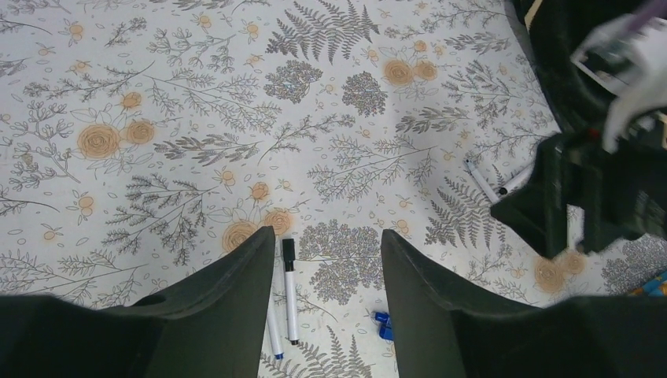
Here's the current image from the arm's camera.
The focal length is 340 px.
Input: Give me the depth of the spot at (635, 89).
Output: The spot at (635, 89) sits about 19.6 cm away.
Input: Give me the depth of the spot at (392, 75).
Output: The spot at (392, 75) sits about 44.1 cm away.
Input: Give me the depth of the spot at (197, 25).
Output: The spot at (197, 25) sits about 40.7 cm away.
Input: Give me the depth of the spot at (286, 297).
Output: The spot at (286, 297) sits about 34.5 cm away.
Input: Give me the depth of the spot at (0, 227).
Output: The spot at (0, 227) sits about 31.5 cm away.
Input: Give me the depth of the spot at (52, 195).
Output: The spot at (52, 195) sits about 33.0 cm away.
